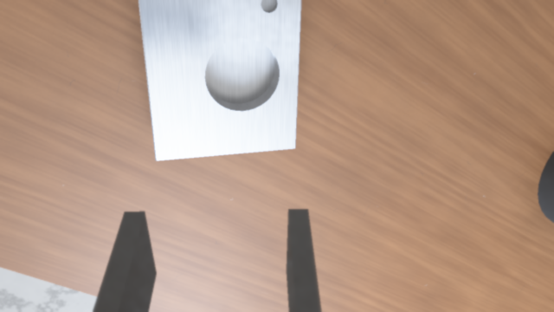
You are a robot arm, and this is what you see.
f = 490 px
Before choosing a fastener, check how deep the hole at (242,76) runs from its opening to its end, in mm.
Roughly 9 mm.
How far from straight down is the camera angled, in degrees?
Roughly 31°.
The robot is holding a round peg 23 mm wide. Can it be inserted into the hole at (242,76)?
Yes.
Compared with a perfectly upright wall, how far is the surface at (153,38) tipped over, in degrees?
Roughly 90°.
